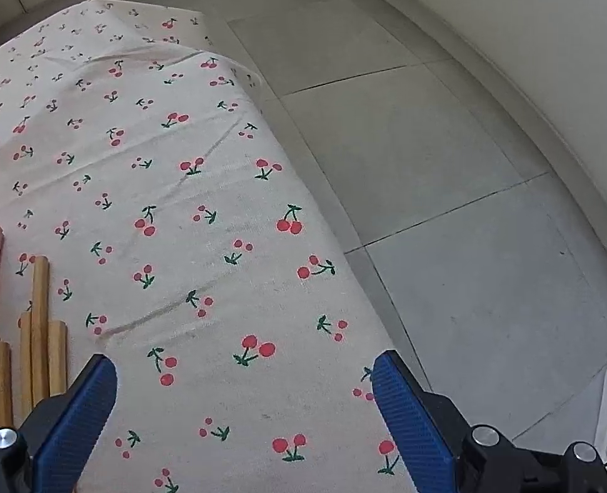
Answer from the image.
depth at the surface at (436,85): 62.7 centimeters
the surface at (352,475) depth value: 13.8 centimeters
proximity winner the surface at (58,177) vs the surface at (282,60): the surface at (58,177)
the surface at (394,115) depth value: 58.9 centimeters
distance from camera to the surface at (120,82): 25.1 centimeters
